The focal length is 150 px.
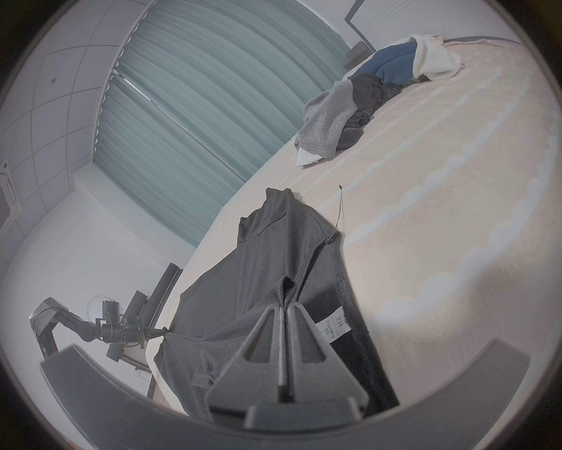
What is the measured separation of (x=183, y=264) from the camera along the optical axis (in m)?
2.159

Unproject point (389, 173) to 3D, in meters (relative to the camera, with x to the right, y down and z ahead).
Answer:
(0.122, -0.058, 0.144)

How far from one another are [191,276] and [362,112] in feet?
2.675

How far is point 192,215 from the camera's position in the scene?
203.0cm

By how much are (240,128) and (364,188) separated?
1.536 metres

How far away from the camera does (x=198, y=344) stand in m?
0.194

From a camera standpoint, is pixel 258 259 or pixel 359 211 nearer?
pixel 359 211

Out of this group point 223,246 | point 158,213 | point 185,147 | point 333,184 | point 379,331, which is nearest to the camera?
point 379,331

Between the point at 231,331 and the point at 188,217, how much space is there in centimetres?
233.6

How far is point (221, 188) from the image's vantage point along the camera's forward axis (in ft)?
5.708

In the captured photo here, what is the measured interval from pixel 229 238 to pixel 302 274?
1.249 feet

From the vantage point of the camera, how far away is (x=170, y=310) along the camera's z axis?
1.826ft

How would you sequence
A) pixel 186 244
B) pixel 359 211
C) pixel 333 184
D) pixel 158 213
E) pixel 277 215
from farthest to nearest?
1. pixel 186 244
2. pixel 158 213
3. pixel 277 215
4. pixel 333 184
5. pixel 359 211

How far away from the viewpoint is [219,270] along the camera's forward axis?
343 mm

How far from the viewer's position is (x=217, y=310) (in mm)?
225

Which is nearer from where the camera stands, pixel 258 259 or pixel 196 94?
pixel 258 259

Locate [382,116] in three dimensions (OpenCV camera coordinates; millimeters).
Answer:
(205, -218, 230)

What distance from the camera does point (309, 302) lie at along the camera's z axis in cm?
12.4

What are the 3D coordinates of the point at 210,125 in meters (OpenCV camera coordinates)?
(-0.708, -1.008, 1.283)

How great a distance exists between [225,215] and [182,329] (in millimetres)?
765

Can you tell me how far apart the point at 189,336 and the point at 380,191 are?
39.7 centimetres

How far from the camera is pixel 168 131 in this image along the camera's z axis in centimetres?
129.2

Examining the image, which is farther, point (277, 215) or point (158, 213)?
point (158, 213)
